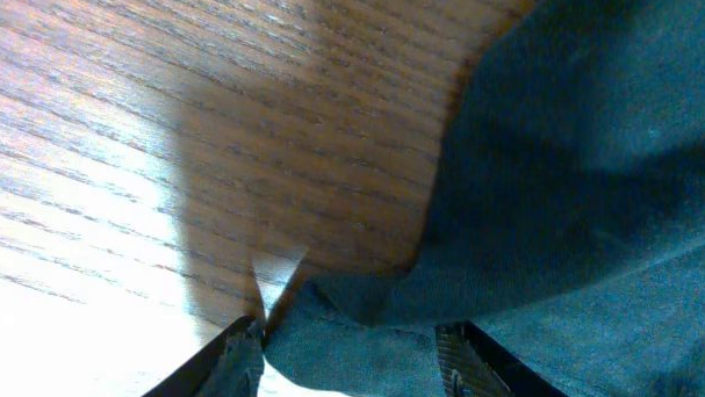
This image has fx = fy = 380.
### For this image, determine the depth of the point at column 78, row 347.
Approx. 3.7 in

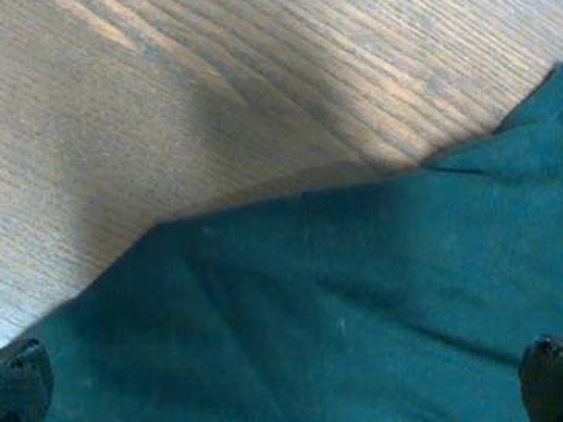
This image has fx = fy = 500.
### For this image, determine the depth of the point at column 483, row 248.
Approx. 11.3 in

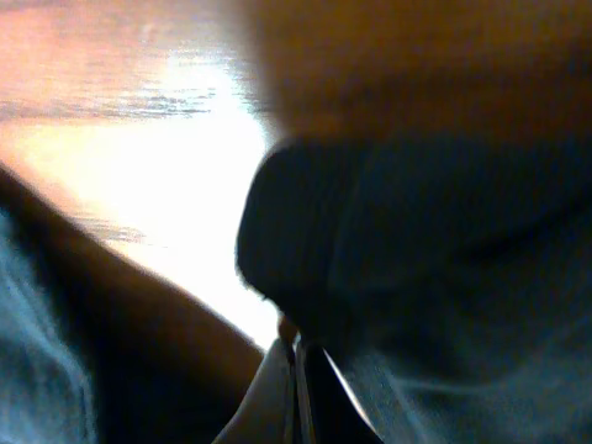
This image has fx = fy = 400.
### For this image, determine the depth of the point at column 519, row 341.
Approx. 3.1 in

